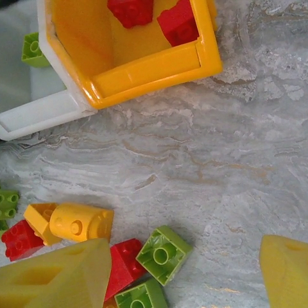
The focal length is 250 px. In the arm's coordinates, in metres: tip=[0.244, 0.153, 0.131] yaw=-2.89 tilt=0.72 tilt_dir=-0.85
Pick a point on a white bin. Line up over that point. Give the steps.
White bin: at (34, 112)
Where the gripper would land: (239, 223)
Offset right in the image ≈ -0.181 m
Offset up in the image ≈ 0.104 m
Image right, in the arm's axes = (cos(yaw), sin(yaw)) = (cos(-2.89), sin(-2.89)) = (-0.969, -0.249)
Image up, in the arm's axes = (-sin(yaw), cos(yaw)) = (0.249, -0.969)
Move = offset right · image right + offset up · image up = -0.181 · (-0.969, -0.249) + 0.104 · (0.249, -0.969) = (0.201, -0.056) m
Target = tip + move = (0.244, 0.153) + (0.201, -0.056) = (0.445, 0.097) m
Distance to move = √(0.201² + (-0.056)²) = 0.209 m
Lined up before moving (within 0.02 m)? 0.209 ≥ 0.02, so no
